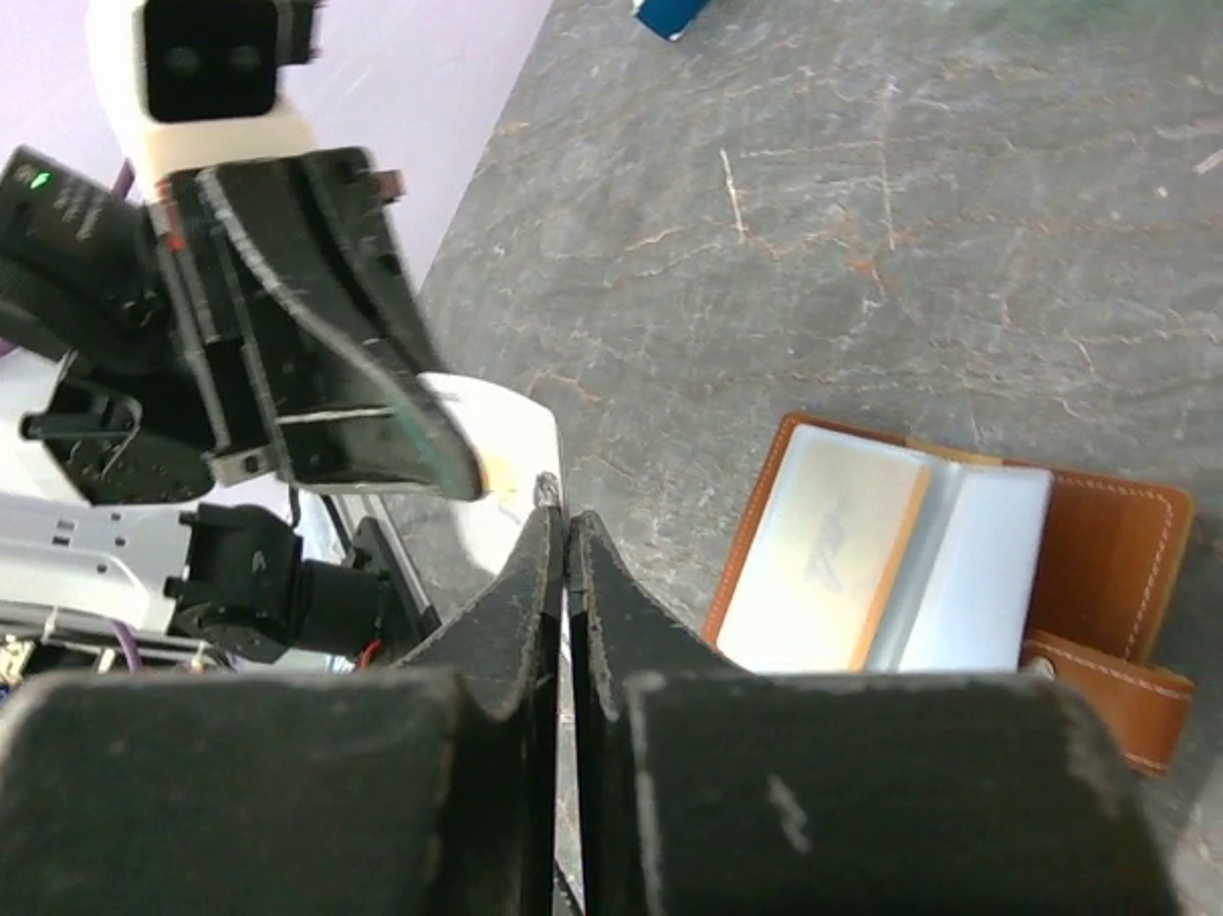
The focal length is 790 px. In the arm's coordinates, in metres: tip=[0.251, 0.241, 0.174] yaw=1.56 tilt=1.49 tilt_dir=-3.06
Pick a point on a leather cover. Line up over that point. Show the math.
Leather cover: pixel (1115, 537)
Going straight down, the gripper lands at: (946, 657)
Error right in the picture ≈ 0.051 m
Error up in the picture ≈ 0.020 m
Picture right, in the arm's axes = (cos(yaw), sin(yaw)) = (cos(1.56), sin(1.56)) = (0.011, 1.000)
Picture up, in the arm's axes = (-sin(yaw), cos(yaw)) = (-1.000, 0.011)
Move = error right × picture right + error up × picture up = 0.051 × (0.011, 1.000) + 0.020 × (-1.000, 0.011) = (-0.019, 0.051) m
Goal = tip + move = (0.251, 0.241) + (-0.019, 0.051) = (0.232, 0.292) m
Distance to move = √((-0.019)² + 0.051²) = 0.054 m
Lined up before moving (within 0.02 m)? 0.054 ≥ 0.02, so no
